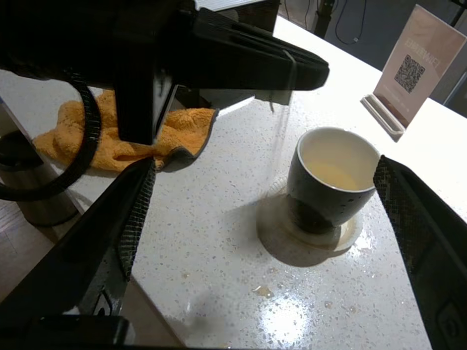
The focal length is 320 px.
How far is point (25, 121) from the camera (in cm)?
41.3
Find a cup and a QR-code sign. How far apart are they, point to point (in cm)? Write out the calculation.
Cup: pixel (336, 157), depth ≈ 36.1 cm
QR-code sign: pixel (411, 71), depth ≈ 48.2 cm
Difference in the image plane ≈ 20.7 cm
Depth difference = 48.2 − 36.1 = 12.1 cm
Straight-line distance = √(difference in the image plane² + depth difference²) = √(20.7² + 12.1²) = 24.0 cm
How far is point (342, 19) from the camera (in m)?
1.724
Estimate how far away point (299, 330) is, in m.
0.303
